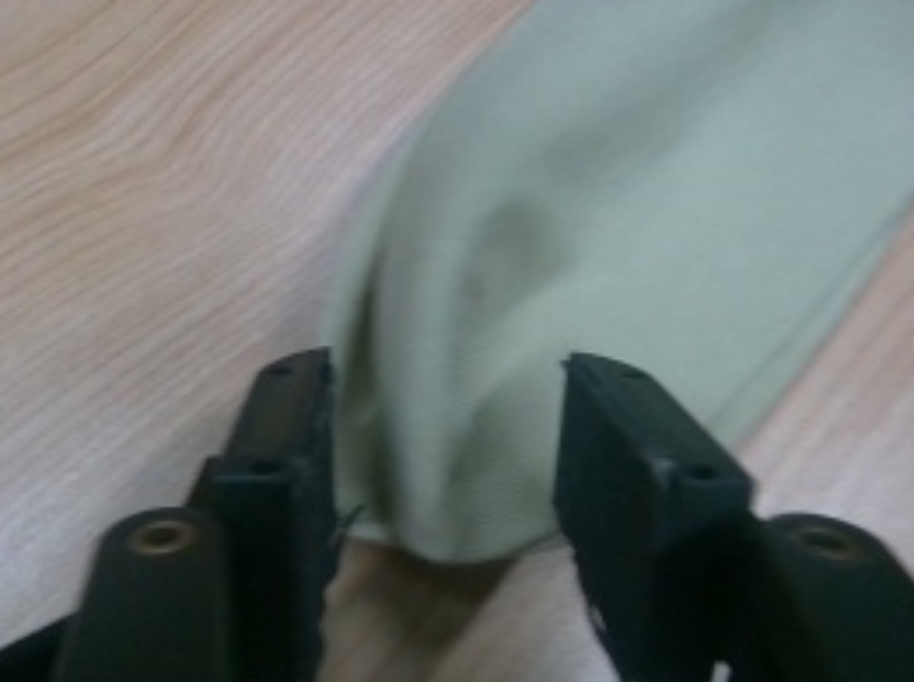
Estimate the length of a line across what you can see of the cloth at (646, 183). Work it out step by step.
Physical span ≈ 7.4 cm
Edge pixels: (502, 43), (814, 345)
Span in the image = sqrt((814 - 502)^2 + (345 - 43)^2) = 434 px
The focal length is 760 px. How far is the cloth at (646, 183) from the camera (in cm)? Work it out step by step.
Depth = focal length * physical span / span in the image = 760 * 7.4 / 434 = 13.0 cm
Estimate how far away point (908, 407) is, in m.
0.129
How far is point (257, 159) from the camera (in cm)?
13.9
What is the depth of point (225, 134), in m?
0.140
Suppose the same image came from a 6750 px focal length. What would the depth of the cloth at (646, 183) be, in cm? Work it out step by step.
Depth = focal length * physical span / span in the image = 6750 * 7.4 / 434 = 115.1 cm
